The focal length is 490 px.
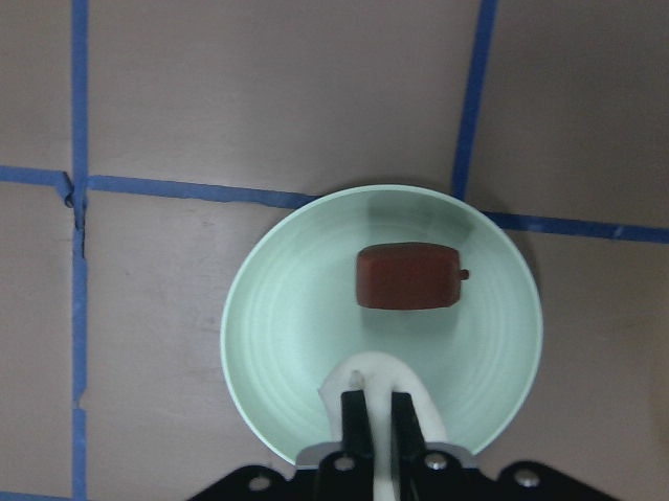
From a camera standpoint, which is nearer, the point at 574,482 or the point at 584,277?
the point at 574,482

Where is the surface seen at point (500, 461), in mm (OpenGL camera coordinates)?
(119, -151, -346)

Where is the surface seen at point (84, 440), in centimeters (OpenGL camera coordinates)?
(-17.8, -13.5, -34.5)

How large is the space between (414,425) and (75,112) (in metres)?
0.276

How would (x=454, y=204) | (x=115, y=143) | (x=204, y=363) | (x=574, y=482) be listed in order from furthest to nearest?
(x=204, y=363)
(x=115, y=143)
(x=454, y=204)
(x=574, y=482)

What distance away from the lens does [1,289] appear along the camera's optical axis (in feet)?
1.054

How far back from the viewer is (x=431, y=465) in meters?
0.112

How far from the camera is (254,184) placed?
0.305 meters

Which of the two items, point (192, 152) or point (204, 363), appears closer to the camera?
point (192, 152)

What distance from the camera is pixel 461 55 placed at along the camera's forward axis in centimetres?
28.8

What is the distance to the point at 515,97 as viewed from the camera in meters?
0.292

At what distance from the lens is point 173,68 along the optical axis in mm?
291

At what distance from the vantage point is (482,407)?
12.63 inches

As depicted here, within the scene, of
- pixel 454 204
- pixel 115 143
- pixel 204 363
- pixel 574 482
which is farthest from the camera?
pixel 204 363

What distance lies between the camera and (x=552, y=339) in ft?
1.067

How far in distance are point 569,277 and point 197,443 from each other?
0.915 ft

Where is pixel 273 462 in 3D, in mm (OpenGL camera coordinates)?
(-43, -152, -347)

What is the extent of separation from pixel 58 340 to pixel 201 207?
0.448ft

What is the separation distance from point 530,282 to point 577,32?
0.150 meters

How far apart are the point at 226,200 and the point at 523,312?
0.653 ft

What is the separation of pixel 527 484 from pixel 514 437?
267 millimetres

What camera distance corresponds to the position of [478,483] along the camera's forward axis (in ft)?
0.361

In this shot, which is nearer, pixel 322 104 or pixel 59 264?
pixel 322 104
